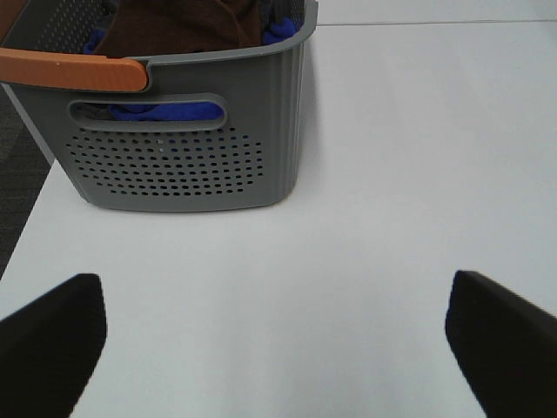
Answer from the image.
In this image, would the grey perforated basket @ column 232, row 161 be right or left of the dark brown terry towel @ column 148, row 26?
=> Right
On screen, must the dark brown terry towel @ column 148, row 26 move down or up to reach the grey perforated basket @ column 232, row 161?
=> Down
